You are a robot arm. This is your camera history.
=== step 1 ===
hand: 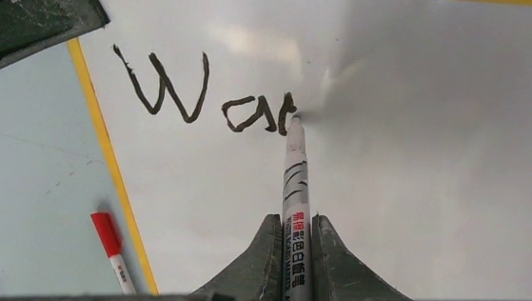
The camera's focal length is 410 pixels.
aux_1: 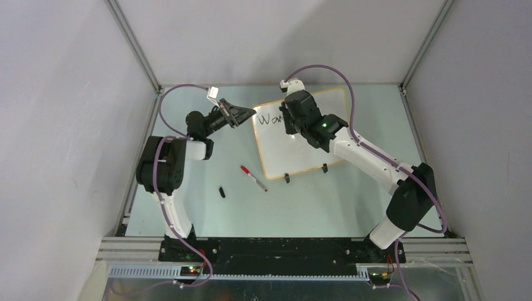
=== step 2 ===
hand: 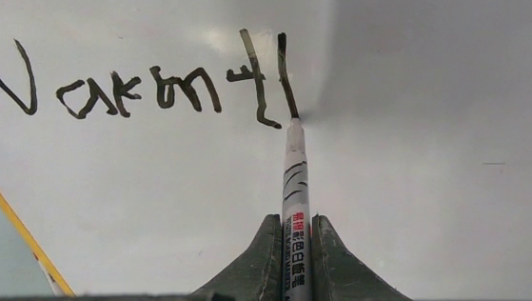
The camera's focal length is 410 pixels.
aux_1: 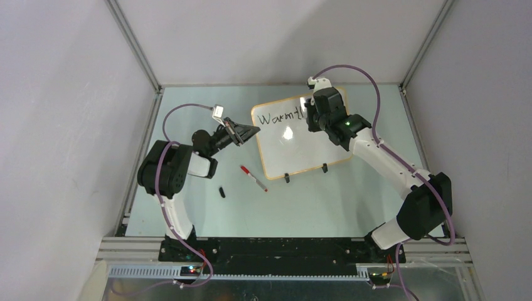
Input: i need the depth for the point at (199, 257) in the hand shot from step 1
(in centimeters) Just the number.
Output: 27.7
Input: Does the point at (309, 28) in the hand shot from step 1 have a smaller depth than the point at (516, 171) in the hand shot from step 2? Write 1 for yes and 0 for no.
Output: 1
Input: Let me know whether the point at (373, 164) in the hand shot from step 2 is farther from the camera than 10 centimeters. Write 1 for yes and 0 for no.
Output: 1
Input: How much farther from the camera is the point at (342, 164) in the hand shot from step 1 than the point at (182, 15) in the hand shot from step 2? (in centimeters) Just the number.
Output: 4.2
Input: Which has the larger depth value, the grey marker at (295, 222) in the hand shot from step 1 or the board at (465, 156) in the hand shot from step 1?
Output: board
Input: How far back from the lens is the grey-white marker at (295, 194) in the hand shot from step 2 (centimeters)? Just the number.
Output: 14.6
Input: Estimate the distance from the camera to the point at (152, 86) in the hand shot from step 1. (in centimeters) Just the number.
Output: 20.4
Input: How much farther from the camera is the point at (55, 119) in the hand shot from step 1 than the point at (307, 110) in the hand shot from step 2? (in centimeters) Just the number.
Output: 20.3
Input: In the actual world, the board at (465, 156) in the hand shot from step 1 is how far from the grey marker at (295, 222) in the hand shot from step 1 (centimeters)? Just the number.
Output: 12.1
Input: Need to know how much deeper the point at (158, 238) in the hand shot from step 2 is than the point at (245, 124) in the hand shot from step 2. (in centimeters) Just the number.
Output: 6.0
